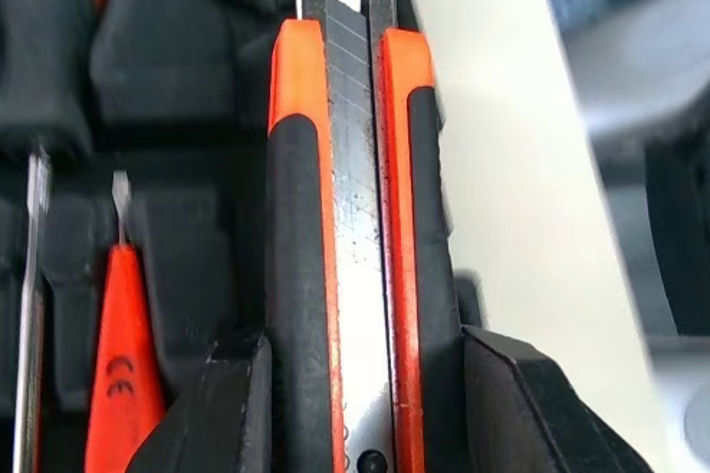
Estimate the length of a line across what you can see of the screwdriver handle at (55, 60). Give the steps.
Real size ≈ 1.9 cm
Endpoints: (2, 59), (86, 61)
Apparent size = √((86 − 2)² + (61 − 59)²) = 84 px
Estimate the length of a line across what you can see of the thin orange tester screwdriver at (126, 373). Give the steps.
Real size ≈ 1.2 cm
Endpoints: (96, 370), (157, 376)
Apparent size = √((157 − 96)² + (376 − 370)²) = 61 px
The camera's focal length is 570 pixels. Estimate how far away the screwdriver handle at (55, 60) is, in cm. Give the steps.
Depth = focal length × real size ÷ apparent size = 570 × 1.9 ÷ 84 = 12.9 cm
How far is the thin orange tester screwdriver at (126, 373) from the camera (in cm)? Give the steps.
Depth = focal length × real size ÷ apparent size = 570 × 1.2 ÷ 61 = 11.2 cm
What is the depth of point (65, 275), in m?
0.123
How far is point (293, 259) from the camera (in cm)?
9.9
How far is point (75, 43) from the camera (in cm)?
13.9
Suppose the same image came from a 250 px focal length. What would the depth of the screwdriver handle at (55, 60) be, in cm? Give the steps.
Depth = focal length × real size ÷ apparent size = 250 × 1.9 ÷ 84 = 5.7 cm
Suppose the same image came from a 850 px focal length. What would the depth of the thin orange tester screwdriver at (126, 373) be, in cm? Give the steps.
Depth = focal length × real size ÷ apparent size = 850 × 1.2 ÷ 61 = 16.7 cm
